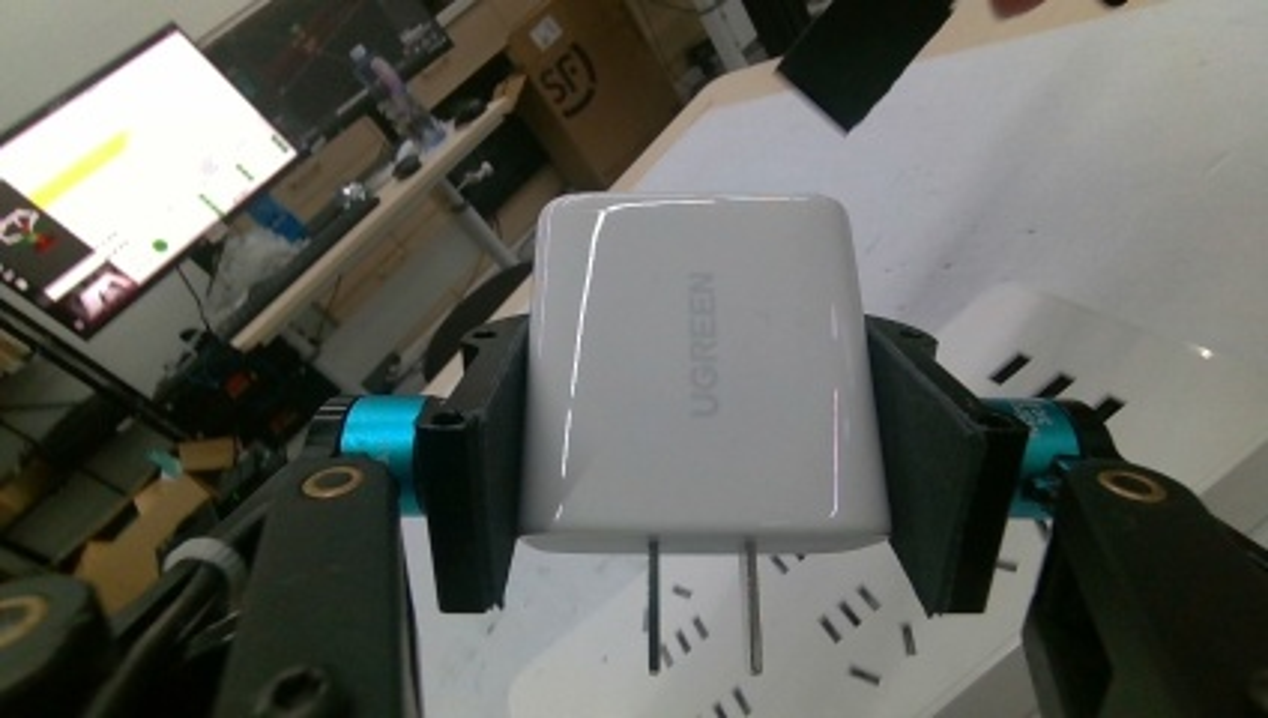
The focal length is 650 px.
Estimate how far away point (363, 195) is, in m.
1.539
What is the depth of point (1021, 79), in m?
0.343
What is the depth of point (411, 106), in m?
1.515
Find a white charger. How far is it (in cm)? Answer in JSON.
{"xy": [701, 441], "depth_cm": 8.5}
